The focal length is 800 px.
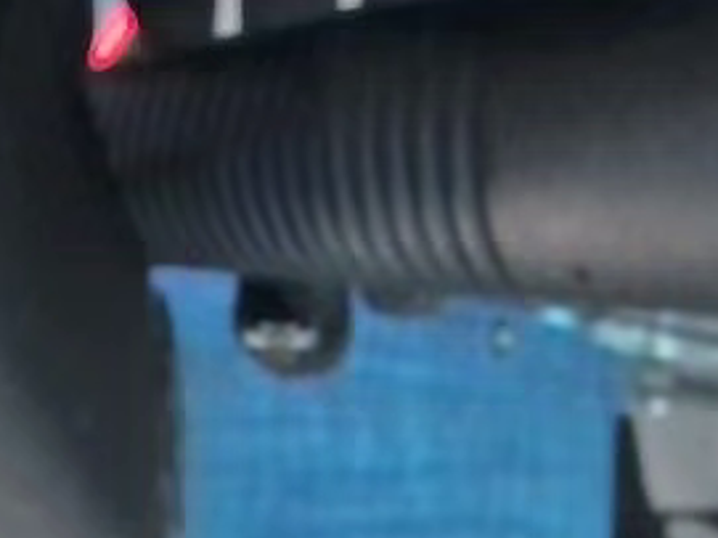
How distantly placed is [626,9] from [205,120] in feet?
0.107

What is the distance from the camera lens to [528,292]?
66mm

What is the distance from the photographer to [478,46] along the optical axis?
6.3 centimetres

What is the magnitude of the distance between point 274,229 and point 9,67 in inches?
1.00

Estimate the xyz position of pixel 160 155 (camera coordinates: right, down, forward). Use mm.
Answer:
(-18, -10, 69)

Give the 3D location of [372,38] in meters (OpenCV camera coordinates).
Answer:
(0.001, -0.019, 0.066)

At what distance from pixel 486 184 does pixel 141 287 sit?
33 mm

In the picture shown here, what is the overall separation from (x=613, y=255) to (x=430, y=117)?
0.053 feet

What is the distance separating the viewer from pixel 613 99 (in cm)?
5.9

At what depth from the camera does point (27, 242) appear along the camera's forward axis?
0.187 ft

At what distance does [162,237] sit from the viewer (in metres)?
0.072

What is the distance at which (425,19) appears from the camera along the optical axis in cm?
6.6

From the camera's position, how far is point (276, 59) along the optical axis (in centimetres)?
6.8

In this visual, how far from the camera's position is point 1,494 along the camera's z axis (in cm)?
6.6

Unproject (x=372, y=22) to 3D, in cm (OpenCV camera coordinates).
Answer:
(0.1, -2.0, 6.7)

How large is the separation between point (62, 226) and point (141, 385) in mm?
20

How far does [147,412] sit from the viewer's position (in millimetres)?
76
